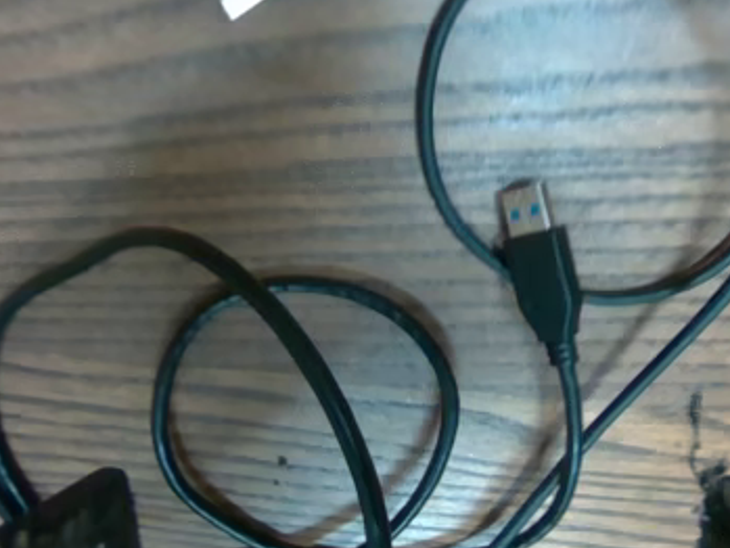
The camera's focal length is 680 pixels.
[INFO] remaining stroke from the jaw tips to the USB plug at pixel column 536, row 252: 9.1 cm.
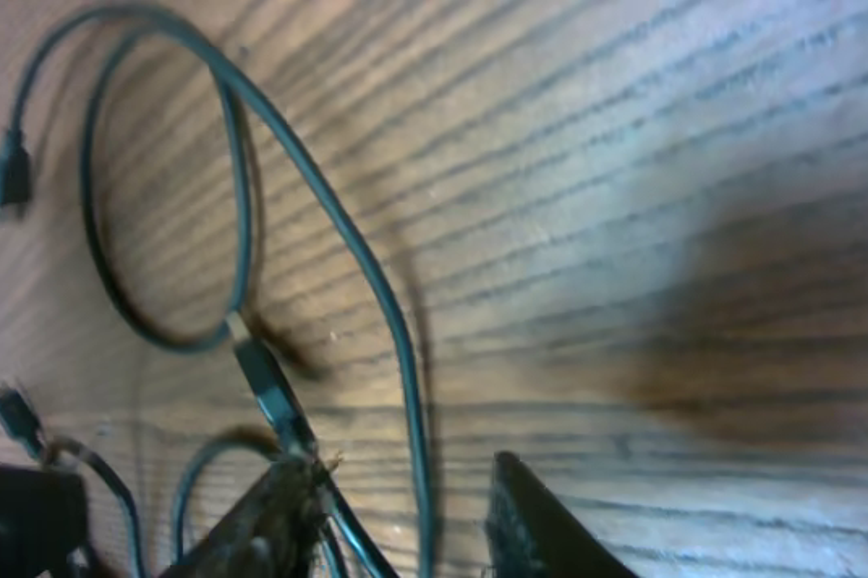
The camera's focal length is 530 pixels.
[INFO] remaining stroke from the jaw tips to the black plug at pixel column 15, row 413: 13.3 cm.
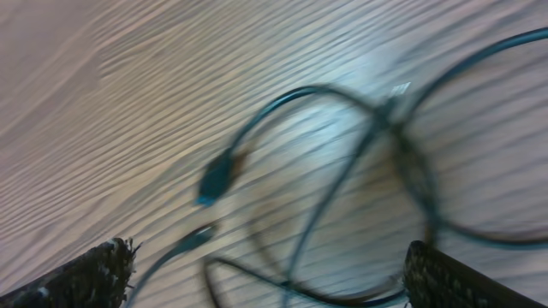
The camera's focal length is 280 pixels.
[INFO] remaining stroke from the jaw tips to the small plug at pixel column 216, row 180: 8.4 cm.
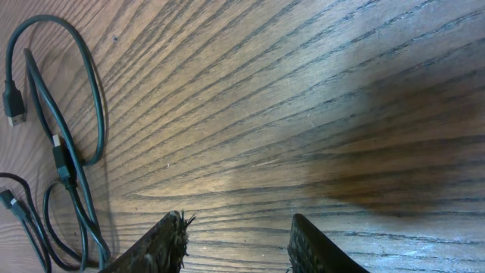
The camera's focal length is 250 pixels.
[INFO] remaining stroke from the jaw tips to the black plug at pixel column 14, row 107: 15.2 cm.
